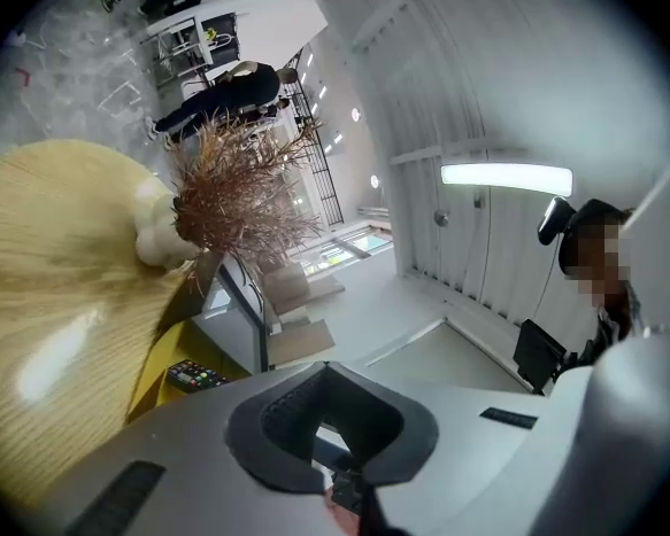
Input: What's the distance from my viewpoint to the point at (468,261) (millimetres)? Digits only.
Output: 1888
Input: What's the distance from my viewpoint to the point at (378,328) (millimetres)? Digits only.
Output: 2285
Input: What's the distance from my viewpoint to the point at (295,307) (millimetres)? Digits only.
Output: 2831
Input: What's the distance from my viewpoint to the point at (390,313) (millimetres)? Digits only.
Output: 2447
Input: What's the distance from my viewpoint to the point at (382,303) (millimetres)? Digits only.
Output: 2667
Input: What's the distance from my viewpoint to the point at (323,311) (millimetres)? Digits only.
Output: 2863
